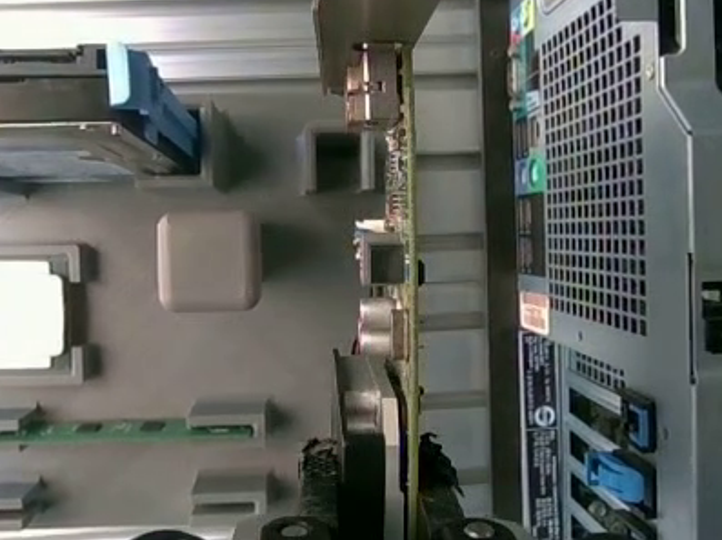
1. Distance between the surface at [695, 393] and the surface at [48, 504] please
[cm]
Around 29 cm
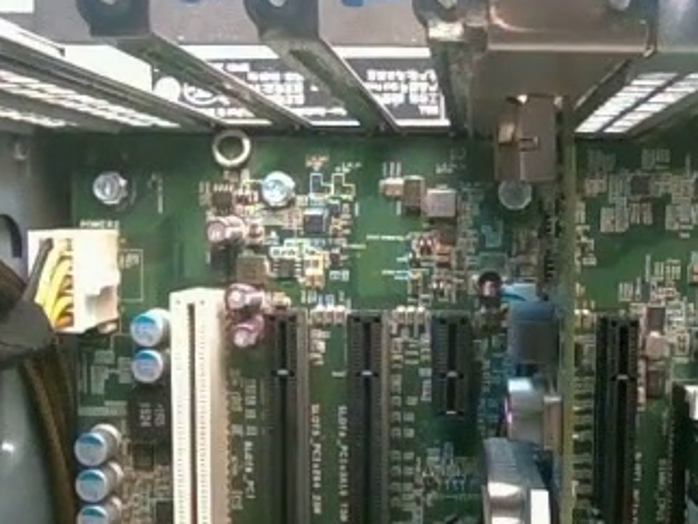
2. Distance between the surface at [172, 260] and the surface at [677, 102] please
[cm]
Around 13 cm
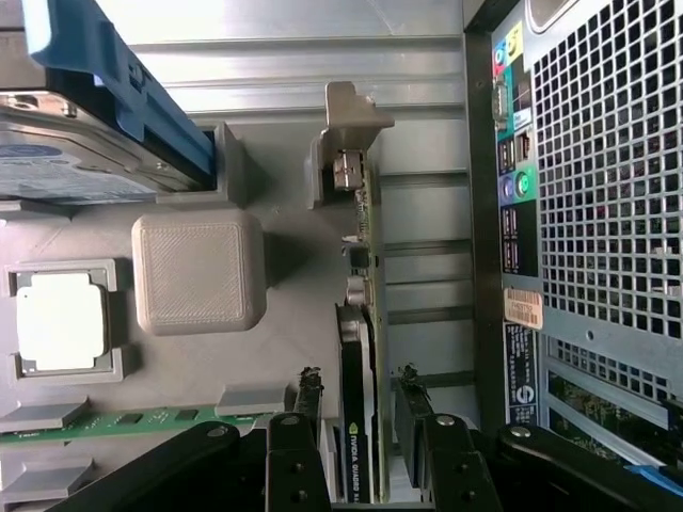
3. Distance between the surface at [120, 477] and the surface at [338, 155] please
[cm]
Around 13 cm
